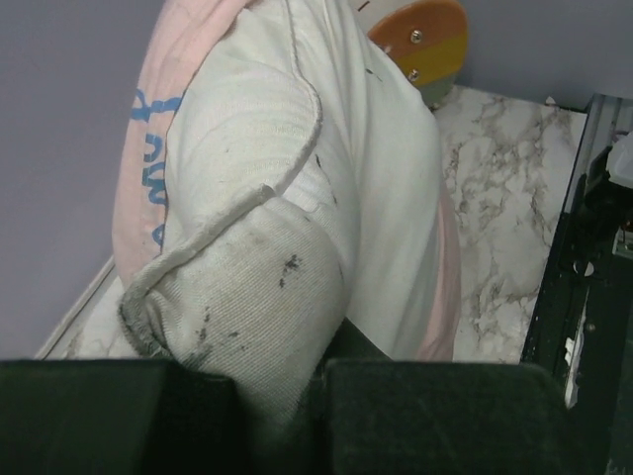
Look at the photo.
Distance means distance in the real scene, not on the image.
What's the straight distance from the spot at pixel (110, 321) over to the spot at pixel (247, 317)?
74.3 centimeters
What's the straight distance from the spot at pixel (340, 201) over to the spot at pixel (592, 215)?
65.9 centimeters
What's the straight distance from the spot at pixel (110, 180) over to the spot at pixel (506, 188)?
72.9 centimeters
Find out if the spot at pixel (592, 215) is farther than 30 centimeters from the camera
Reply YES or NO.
YES
